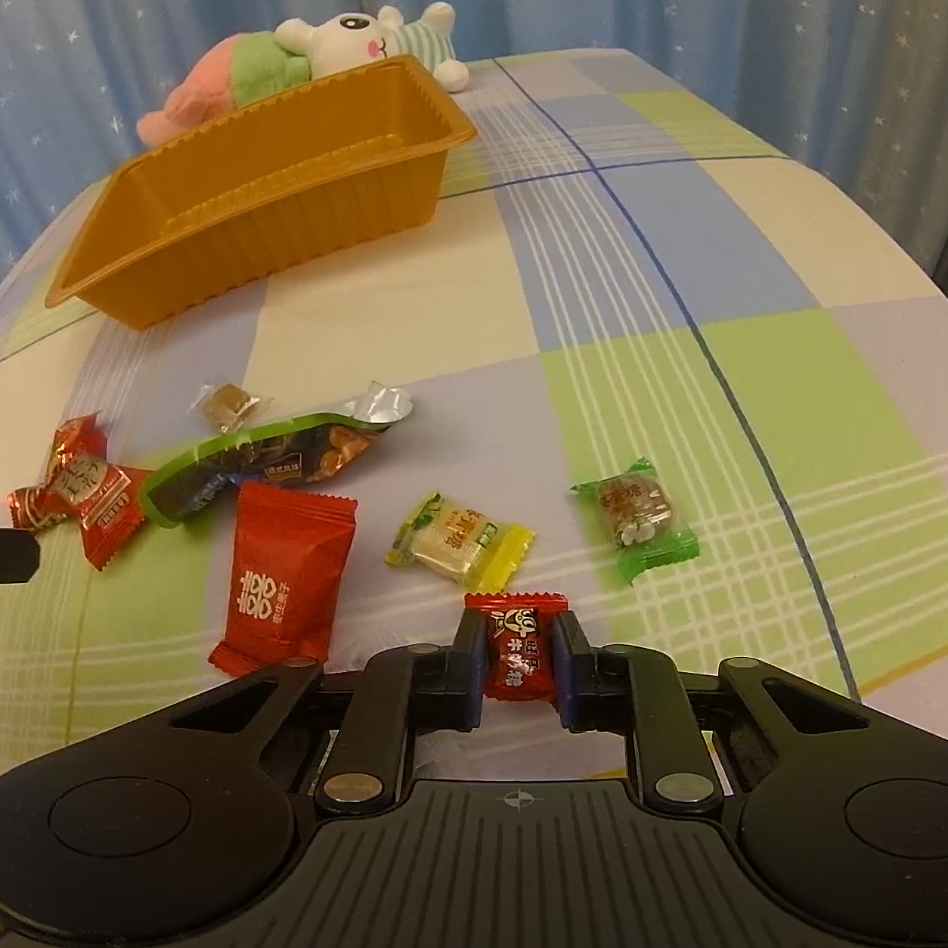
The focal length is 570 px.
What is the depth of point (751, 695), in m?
0.08
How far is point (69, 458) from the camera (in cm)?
22.4
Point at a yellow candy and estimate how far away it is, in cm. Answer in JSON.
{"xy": [460, 544], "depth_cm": 18.3}
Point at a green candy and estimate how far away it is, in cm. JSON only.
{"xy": [633, 517], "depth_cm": 17.8}
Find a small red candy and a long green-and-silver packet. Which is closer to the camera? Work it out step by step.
Small red candy: pixel (515, 650), depth ~ 13.6 cm
Long green-and-silver packet: pixel (269, 458), depth ~ 19.8 cm
Compare the depths: 13.6 < 19.8
Closer: small red candy
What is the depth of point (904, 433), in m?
0.20
